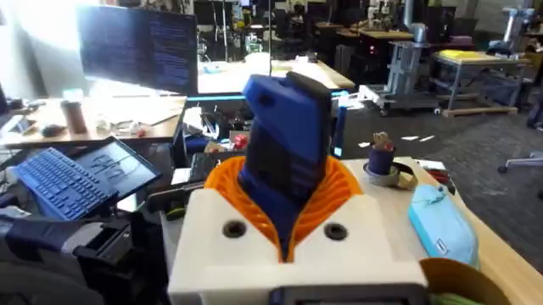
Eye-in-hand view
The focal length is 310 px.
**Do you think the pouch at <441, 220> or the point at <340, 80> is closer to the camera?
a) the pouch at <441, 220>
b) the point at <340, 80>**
a

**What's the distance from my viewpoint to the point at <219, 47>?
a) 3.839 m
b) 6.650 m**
a

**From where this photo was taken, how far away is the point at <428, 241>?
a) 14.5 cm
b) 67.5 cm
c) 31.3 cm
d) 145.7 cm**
b

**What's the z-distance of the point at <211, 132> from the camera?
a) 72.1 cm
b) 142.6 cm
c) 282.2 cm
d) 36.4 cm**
c

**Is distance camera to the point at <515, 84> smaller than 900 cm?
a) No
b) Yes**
b

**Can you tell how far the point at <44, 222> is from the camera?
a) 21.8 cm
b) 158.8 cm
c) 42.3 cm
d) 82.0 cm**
c

